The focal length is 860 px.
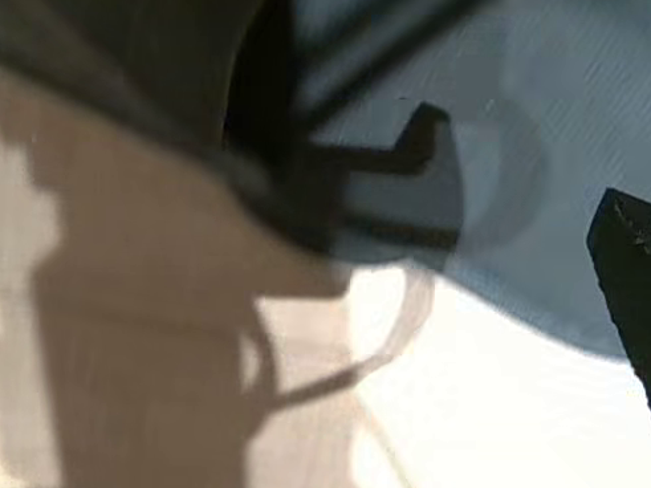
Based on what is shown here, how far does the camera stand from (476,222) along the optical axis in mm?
241

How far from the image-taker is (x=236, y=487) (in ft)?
0.933

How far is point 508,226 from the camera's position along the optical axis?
0.794 ft

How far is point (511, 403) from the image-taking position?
0.272 metres

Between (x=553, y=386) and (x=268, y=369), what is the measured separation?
8.6 cm

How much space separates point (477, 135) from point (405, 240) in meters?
0.035

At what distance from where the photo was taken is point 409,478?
285 millimetres

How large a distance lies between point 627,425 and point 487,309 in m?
0.063

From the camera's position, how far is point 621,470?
287 millimetres

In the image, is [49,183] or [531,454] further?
[531,454]

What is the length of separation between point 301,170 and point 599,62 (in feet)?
0.256

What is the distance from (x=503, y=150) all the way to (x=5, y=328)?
152 millimetres

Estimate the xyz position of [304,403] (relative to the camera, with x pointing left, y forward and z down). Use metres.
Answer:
(0.007, 0.269, 0.050)

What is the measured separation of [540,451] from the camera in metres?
0.282

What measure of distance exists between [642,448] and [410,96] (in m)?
0.141

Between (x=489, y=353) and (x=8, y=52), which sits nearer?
(x=8, y=52)

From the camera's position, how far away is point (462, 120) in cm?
22.6

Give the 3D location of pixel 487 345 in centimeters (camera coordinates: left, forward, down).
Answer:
(-4.6, 26.1, 3.0)

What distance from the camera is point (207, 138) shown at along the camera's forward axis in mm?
216

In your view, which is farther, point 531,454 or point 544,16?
point 531,454

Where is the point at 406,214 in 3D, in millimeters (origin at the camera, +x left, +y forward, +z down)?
(-21, 238, -8)
